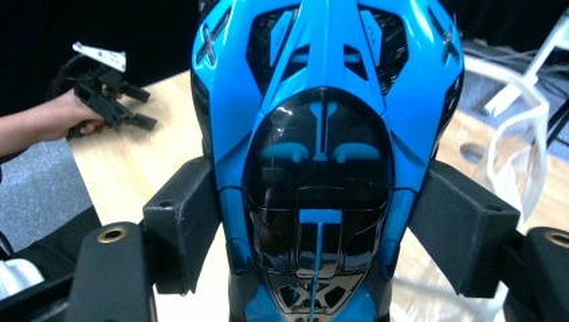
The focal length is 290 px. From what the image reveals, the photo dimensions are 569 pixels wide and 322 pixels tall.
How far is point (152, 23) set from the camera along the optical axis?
90.9 centimetres

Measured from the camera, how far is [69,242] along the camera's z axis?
42.9 centimetres

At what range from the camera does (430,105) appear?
69 mm

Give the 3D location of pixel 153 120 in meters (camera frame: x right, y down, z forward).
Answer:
(-0.229, -0.071, 0.512)

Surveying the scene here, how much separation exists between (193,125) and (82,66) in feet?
0.649

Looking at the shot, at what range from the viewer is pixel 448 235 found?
7.5cm

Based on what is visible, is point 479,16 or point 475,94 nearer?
point 475,94

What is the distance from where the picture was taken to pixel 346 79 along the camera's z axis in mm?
66

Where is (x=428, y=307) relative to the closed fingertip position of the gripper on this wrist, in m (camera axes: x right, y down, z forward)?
(0.150, 0.155, 0.206)

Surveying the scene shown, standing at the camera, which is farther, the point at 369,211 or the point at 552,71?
the point at 552,71

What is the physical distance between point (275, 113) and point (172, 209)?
0.032 meters

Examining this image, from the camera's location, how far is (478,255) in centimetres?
6.7

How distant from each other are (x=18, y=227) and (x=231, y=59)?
1444 millimetres

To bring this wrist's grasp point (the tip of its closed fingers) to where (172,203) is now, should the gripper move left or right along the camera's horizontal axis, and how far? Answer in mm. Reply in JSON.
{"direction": "left", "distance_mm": 34}

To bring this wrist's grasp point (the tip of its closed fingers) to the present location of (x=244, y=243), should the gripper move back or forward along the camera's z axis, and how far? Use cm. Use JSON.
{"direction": "back", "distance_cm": 2.7}

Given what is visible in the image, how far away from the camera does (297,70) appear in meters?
0.067

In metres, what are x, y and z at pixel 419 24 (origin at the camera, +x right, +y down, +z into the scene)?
(0.030, -0.030, 0.065)

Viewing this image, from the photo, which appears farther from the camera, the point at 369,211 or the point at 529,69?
the point at 529,69

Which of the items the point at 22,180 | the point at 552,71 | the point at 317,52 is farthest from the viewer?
the point at 552,71

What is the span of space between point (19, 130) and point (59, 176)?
992mm

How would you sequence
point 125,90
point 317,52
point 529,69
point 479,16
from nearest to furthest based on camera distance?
point 317,52
point 125,90
point 529,69
point 479,16

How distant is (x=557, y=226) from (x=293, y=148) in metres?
0.484

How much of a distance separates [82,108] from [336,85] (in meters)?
0.532

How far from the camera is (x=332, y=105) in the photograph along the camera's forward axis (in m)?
0.067

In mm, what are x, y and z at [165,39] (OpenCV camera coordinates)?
(-393, -402, 964)

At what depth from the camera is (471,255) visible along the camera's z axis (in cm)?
6.8

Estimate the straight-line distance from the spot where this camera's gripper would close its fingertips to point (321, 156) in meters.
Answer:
0.042
